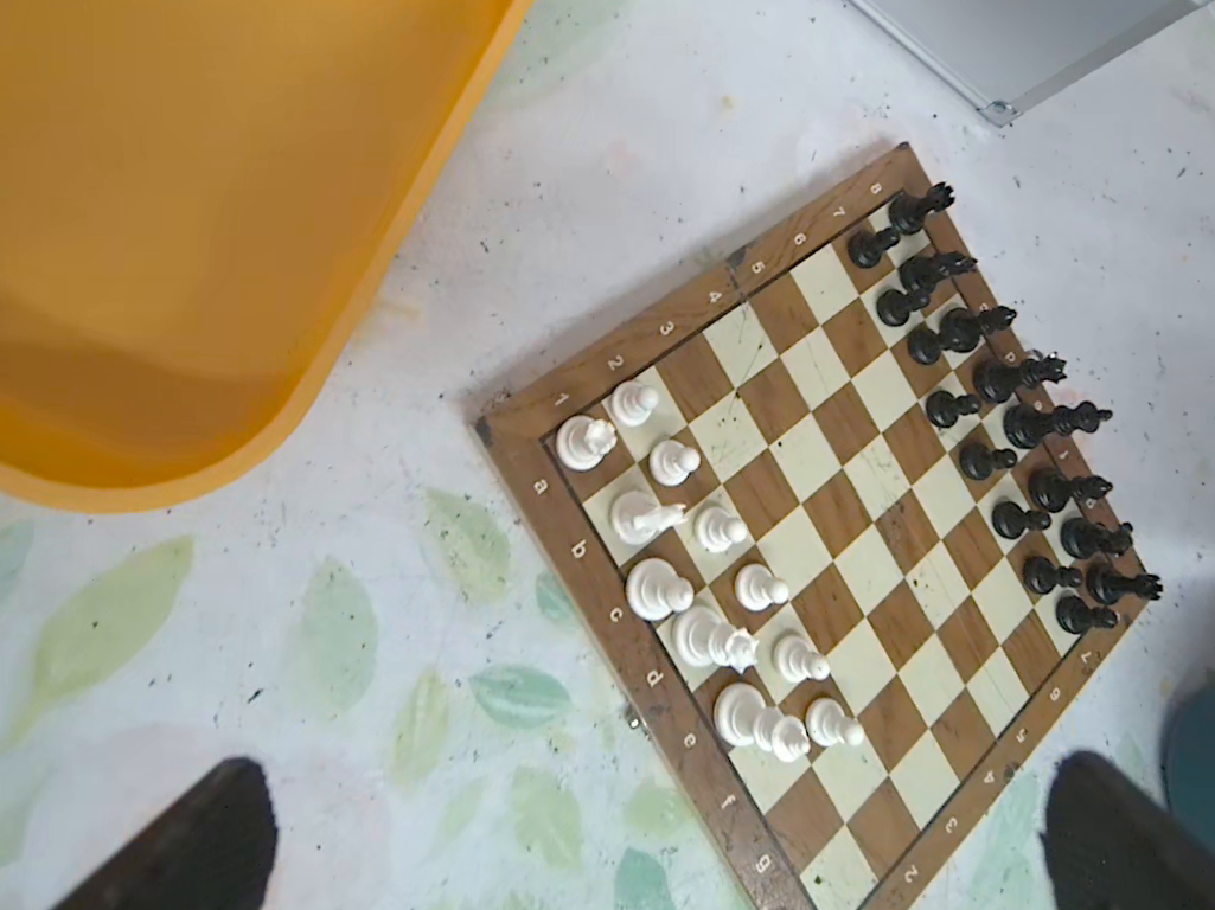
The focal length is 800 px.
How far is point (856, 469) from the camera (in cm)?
33.5
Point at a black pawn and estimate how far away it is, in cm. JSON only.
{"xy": [982, 459], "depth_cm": 35.2}
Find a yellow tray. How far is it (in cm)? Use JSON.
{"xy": [1, 153], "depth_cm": 25.2}
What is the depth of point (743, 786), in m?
0.293
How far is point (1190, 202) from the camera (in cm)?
47.6
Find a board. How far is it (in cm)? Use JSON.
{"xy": [792, 385], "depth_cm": 33.0}
